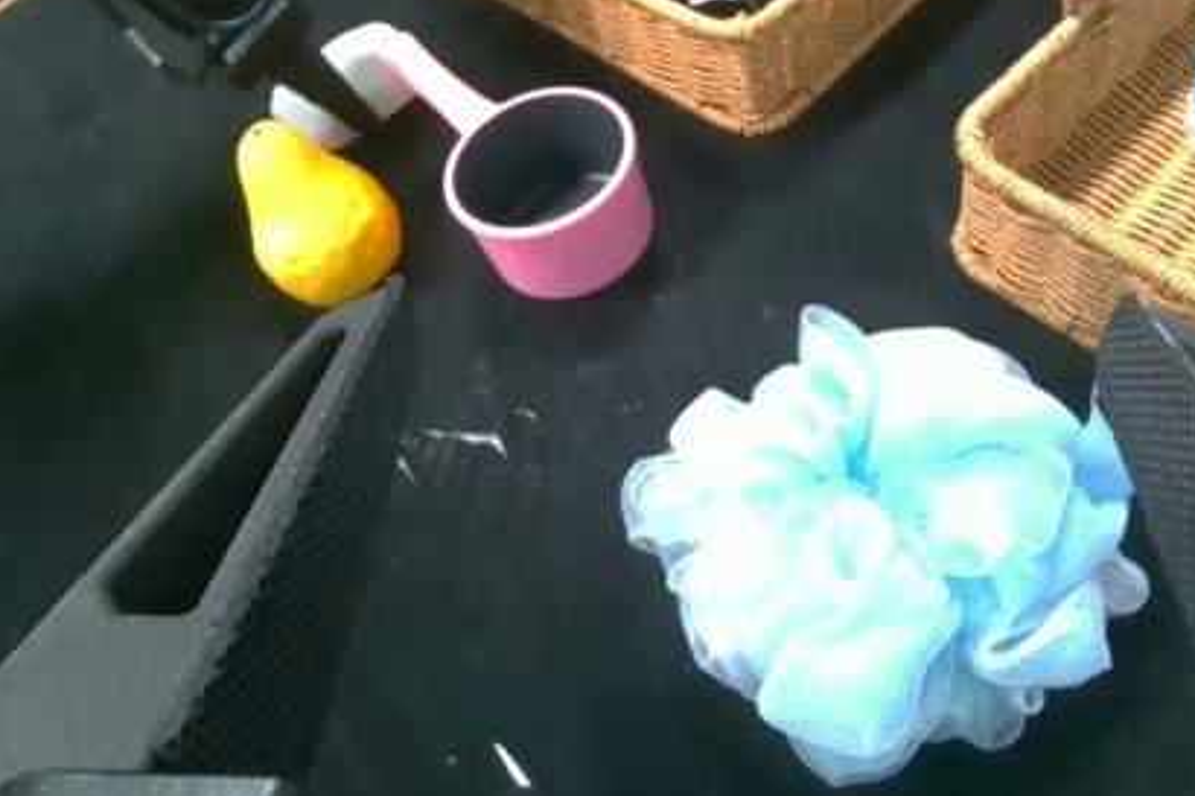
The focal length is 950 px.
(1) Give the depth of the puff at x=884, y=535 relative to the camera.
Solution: 25.7 centimetres
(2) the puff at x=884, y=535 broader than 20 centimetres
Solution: no
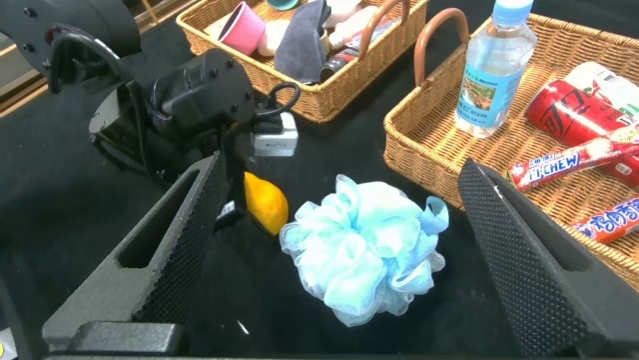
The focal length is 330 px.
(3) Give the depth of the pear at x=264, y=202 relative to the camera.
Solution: 37.0 centimetres
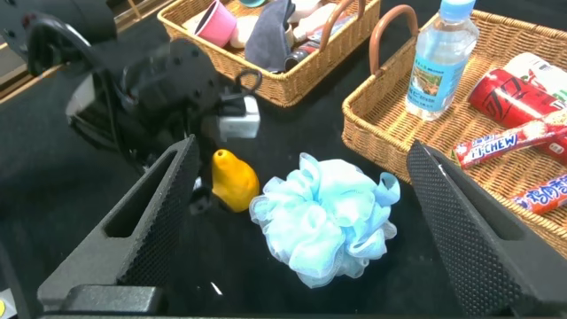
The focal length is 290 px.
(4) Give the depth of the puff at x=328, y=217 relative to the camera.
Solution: 28.3 centimetres
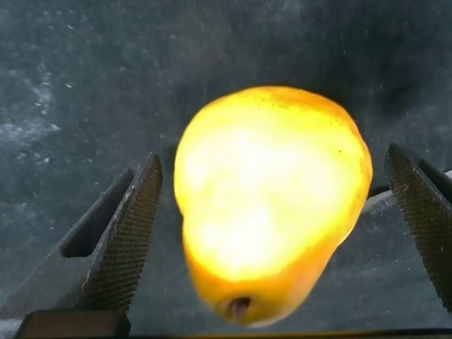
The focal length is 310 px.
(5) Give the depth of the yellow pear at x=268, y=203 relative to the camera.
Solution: 7.3 centimetres
